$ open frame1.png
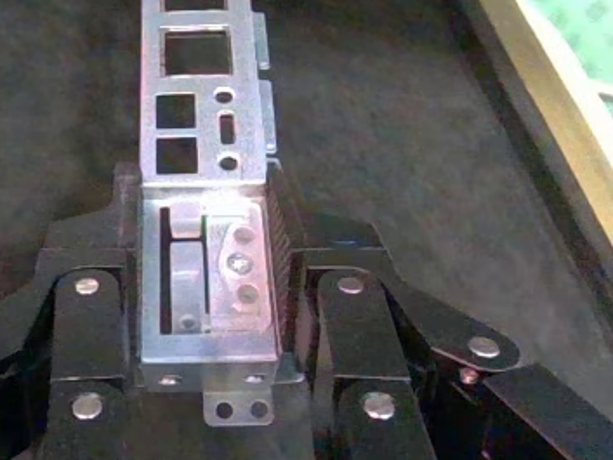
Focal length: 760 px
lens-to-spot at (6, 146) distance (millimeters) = 195
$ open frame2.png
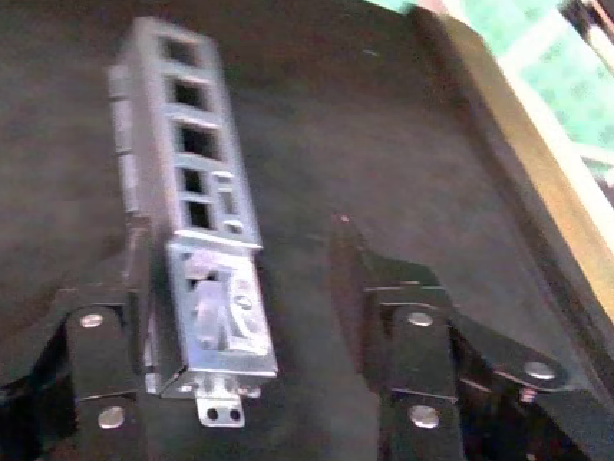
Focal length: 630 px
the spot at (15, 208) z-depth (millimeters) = 170
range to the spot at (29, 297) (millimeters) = 159
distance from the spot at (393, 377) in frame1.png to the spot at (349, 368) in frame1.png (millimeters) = 6
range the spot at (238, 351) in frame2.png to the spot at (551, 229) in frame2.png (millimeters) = 222
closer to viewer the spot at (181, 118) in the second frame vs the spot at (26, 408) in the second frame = spot at (26, 408) in the second frame
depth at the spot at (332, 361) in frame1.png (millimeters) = 108
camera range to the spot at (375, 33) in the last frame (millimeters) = 349
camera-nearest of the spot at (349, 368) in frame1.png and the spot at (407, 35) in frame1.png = spot at (349, 368) in frame1.png
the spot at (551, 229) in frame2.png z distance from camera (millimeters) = 331
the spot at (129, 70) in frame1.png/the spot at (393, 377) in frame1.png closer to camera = spot at (393, 377) in frame1.png
